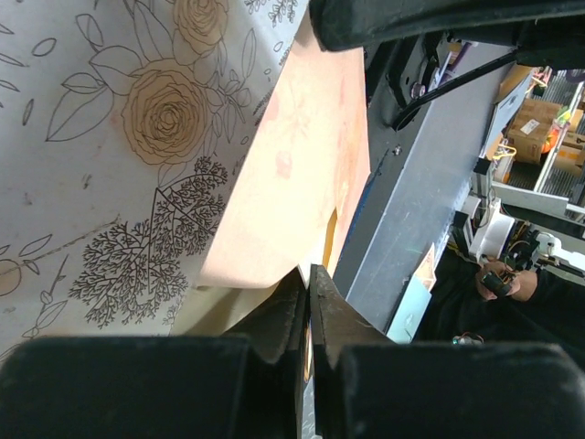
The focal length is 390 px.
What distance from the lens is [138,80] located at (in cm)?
14.0

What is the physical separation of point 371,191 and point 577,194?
369.1cm

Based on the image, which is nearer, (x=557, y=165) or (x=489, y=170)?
(x=489, y=170)

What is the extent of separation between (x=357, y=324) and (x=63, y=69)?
11.2 centimetres

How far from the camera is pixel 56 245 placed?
0.138 m

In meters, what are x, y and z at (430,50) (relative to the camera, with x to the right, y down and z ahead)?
(0.112, -0.136, 0.311)

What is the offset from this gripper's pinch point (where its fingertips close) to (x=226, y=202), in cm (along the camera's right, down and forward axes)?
(-3.9, -2.9, 5.1)

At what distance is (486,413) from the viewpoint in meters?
0.029

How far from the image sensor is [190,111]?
16.3cm

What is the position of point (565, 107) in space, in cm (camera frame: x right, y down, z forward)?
(230.0, -94.5, 317.0)

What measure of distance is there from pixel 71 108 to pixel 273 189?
71 mm

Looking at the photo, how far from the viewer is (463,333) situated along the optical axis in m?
0.887

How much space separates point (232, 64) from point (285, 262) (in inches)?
3.72

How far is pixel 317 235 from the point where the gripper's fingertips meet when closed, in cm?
2.0

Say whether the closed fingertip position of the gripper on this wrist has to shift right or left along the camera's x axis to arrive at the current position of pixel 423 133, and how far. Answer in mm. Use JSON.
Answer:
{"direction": "right", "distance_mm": 131}

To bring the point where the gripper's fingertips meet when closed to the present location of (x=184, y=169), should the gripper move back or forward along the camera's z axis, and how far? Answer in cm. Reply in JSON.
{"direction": "forward", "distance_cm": 2.2}

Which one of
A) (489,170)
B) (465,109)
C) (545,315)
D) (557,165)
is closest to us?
(465,109)

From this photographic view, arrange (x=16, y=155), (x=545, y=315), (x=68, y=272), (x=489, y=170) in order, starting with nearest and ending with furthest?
(x=16, y=155) < (x=68, y=272) < (x=489, y=170) < (x=545, y=315)

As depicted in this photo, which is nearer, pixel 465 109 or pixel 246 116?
pixel 246 116

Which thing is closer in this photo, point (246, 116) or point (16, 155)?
point (16, 155)

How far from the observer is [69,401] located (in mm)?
32

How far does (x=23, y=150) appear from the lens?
0.391 feet

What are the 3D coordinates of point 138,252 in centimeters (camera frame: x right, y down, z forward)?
(-6.4, 1.4, 16.6)

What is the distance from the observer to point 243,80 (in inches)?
7.08

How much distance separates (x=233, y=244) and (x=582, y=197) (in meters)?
3.902

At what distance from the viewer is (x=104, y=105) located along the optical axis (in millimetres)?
134
